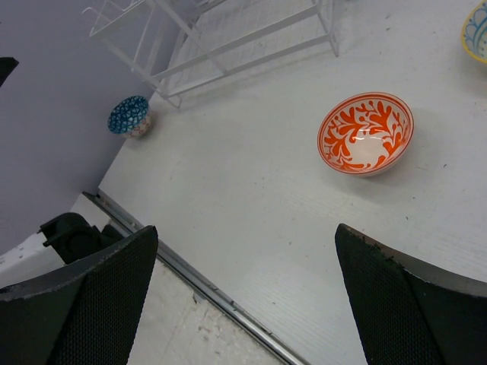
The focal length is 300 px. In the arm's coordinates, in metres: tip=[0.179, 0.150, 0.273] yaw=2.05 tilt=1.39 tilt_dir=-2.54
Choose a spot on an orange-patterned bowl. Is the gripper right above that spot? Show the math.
Orange-patterned bowl: at (366, 133)
Spot straight below the gripper: (372, 289)
Offset right in the image ≈ 0.030 m
Offset up in the image ≈ 0.196 m
Image right, in the arm's axes = (cos(yaw), sin(yaw)) = (cos(2.05), sin(2.05)) = (-0.461, 0.887)
Image up, in the arm's axes = (-sin(yaw), cos(yaw)) = (-0.887, -0.461)
Move = offset right × image right + offset up × image up = 0.030 × (-0.461, 0.887) + 0.196 × (-0.887, -0.461) = (-0.188, -0.064) m
New position = tip + move = (0.179, 0.150) + (-0.188, -0.064) = (-0.009, 0.086) m
Length of the move = √((-0.188)² + (-0.064)²) = 0.199 m
Lined up (within 0.02 m)? 0.199 ≥ 0.02, so no
